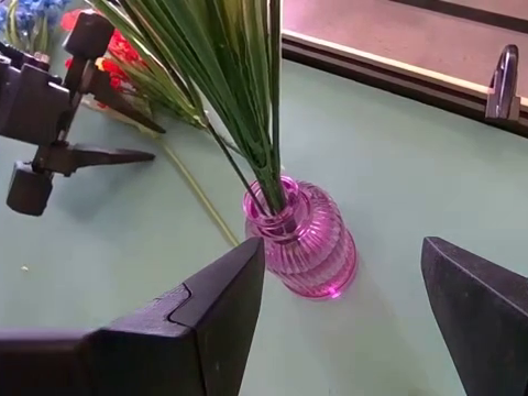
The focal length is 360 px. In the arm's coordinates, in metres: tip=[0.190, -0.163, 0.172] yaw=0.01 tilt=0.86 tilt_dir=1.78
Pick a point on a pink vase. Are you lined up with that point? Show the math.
Pink vase: at (309, 242)
Going straight down, the gripper lands at: (386, 329)
Error right in the picture ≈ -0.036 m
Error up in the picture ≈ 0.036 m
Picture right, in the arm's axes = (cos(yaw), sin(yaw)) = (cos(0.01), sin(0.01)) = (1.000, 0.010)
Picture up, in the arm's axes = (-sin(yaw), cos(yaw)) = (-0.010, 1.000)
Move = error right · picture right + error up · picture up = -0.036 · (1.000, 0.010) + 0.036 · (-0.010, 1.000) = (-0.036, 0.036) m
New position = tip + move = (0.190, -0.163) + (-0.036, 0.036) = (0.154, -0.127) m
Distance to move = √((-0.036)² + 0.036²) = 0.051 m
Lined up (within 0.02 m)? 0.051 ≥ 0.02, so no
